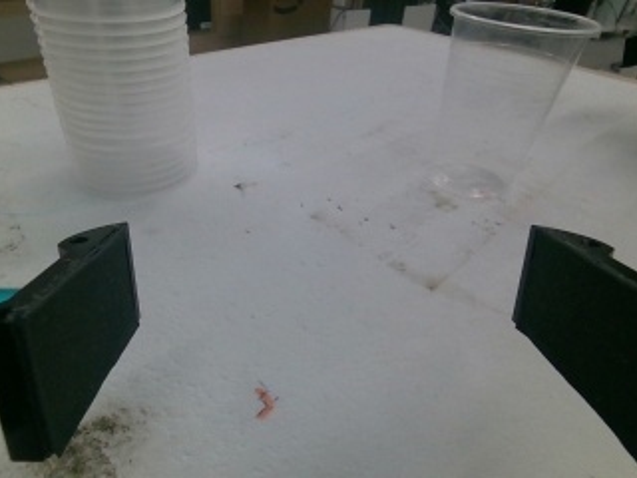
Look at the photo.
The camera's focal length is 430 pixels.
Prompt: Are the camera and the small orange scrap at x=265, y=401 separated by more than 30 cm?
Response: No

Prompt: Along the viewing direction, how far away is the spot at pixel x=269, y=156?
Response: Roughly 28.3 cm

Prompt: What's the depth to the spot at pixel x=546, y=371?
Response: Roughly 16.4 cm

